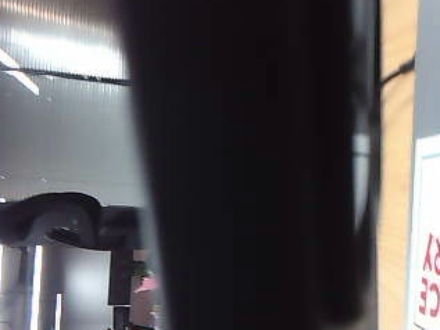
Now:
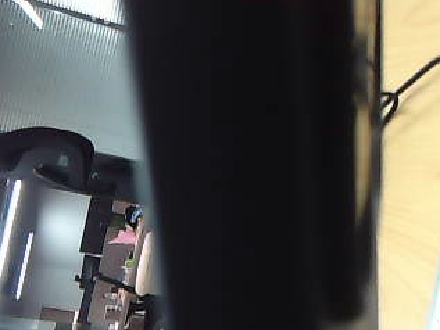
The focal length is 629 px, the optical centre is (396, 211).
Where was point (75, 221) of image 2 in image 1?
[100, 276]
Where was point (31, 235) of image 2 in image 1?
[59, 296]
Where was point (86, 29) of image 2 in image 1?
[81, 88]
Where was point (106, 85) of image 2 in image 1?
[108, 139]
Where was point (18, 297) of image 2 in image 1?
out of view
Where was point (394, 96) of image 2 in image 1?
hidden
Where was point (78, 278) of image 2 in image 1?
out of view
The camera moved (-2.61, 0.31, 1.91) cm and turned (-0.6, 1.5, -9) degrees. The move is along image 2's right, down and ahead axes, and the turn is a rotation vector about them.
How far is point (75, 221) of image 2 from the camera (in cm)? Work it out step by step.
Same point in image 1: (100, 276)
Lens distortion: small
Without the rotation = (100, 276) rotated by (0.6, -1.5, 9) degrees = (74, 221)
Disparity in x = 74 - 75 = -1 px, too small to triangulate
Depth: about 497.3 cm
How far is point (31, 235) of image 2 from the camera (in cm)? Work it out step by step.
Same point in image 1: (59, 296)
Lens distortion: small
Without the rotation = (59, 296) rotated by (0.6, -1.5, 9) degrees = (29, 235)
Disparity in x = 29 - 31 = -2 px, too small to triangulate
Depth: about 487.2 cm
